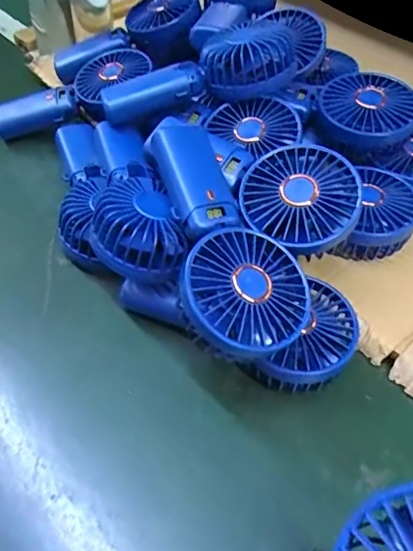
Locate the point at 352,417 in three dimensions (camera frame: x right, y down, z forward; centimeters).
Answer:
(10.8, 10.5, 38.5)

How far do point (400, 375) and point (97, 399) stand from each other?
0.229 m

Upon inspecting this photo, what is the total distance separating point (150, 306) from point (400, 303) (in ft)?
0.672

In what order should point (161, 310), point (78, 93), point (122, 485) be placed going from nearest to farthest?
point (122, 485), point (161, 310), point (78, 93)

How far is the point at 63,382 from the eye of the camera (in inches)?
14.78

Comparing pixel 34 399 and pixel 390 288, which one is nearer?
pixel 34 399

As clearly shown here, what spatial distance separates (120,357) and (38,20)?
0.459 m

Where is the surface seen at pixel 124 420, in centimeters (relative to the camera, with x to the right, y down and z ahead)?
(-5.9, 10.3, 36.1)

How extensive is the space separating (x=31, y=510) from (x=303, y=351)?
0.685ft

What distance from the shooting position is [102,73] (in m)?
0.519

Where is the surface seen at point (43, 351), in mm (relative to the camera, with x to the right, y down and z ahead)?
(-128, 59, 390)

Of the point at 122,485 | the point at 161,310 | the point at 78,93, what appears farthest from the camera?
the point at 78,93

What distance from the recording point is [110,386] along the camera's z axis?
375mm

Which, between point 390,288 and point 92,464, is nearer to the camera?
point 92,464

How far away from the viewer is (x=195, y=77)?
1.460ft

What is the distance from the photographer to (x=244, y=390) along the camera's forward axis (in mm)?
393

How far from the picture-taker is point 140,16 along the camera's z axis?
0.558 m

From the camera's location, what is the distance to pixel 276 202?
37.7 centimetres

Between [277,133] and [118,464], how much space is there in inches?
11.68

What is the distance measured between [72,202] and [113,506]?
0.244m

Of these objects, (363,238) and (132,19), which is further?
(132,19)

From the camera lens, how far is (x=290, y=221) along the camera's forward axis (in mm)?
364

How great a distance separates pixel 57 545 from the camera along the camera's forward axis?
1.028ft
